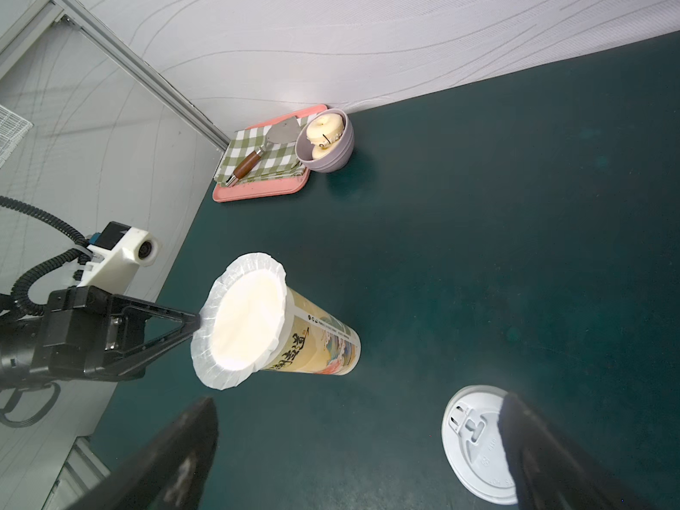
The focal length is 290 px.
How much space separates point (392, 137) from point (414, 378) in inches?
15.23

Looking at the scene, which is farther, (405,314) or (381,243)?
(381,243)

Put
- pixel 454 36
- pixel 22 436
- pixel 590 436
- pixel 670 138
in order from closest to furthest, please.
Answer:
pixel 590 436
pixel 670 138
pixel 454 36
pixel 22 436

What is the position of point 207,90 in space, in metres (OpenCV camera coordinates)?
(-0.325, -0.378, 0.722)

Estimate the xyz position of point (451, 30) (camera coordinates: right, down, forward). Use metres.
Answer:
(0.175, -0.326, 0.444)

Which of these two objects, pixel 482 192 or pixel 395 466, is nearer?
pixel 395 466

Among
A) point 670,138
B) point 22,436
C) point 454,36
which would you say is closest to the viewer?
point 670,138

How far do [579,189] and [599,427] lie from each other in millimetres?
241

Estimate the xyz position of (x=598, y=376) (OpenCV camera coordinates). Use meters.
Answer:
(0.243, 0.107, 0.267)

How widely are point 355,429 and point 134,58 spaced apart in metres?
0.854

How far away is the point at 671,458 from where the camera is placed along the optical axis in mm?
226

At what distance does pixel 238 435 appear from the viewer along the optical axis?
43.4 cm

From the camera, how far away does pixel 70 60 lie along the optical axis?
1.972ft

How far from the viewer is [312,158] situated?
572 mm

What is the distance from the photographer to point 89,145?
2.058 ft

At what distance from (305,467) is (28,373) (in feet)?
0.954

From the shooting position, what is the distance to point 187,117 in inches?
30.23

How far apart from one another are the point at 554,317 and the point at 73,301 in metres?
0.462

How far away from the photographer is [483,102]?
464mm

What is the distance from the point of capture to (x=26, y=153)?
22.01 inches

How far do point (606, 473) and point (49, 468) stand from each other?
882mm

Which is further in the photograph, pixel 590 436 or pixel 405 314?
pixel 405 314

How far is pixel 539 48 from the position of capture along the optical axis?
42.5 centimetres
